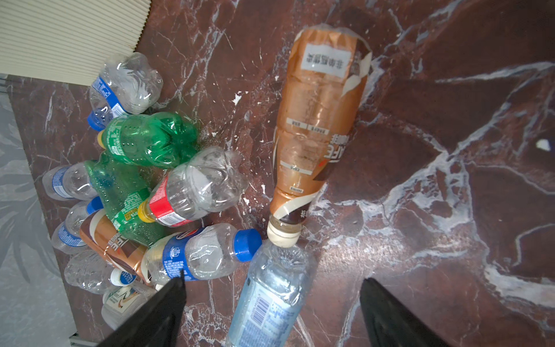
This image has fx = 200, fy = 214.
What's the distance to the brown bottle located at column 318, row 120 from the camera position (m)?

It's 0.129m away.

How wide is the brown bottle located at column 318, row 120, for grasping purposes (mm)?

Looks like 53mm.

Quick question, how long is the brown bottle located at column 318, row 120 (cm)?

Best guess, 16.4cm.

